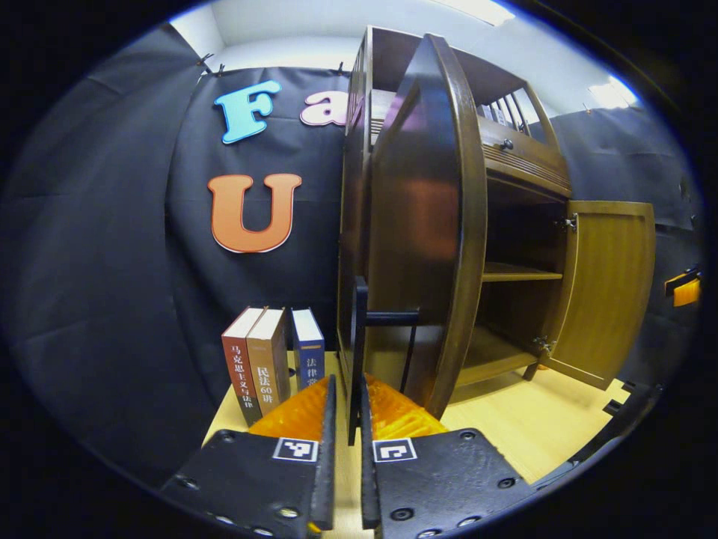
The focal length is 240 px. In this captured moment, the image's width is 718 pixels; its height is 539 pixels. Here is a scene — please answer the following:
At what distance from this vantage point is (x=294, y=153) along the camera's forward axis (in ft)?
2.239

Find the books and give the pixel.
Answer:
[271, 358]

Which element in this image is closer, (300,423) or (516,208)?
(300,423)

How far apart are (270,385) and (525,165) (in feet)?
2.183

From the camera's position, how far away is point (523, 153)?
1.164 ft

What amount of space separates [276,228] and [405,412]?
0.711 metres

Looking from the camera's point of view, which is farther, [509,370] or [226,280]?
[226,280]

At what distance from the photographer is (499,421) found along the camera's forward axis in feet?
1.209

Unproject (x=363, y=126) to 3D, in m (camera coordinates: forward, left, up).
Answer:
(0.313, -0.008, 0.255)

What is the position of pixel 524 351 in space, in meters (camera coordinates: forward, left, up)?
(0.540, -0.487, -0.268)

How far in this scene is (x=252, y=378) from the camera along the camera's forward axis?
318 millimetres

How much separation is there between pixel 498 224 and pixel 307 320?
2.251 feet

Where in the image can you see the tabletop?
(536,419)

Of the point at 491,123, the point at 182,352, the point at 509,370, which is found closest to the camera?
the point at 491,123

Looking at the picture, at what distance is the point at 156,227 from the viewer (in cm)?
49.9

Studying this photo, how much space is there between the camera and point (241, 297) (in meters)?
0.706

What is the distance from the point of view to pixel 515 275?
0.402 meters

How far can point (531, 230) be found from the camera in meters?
0.558

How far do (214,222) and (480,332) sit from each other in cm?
95.5
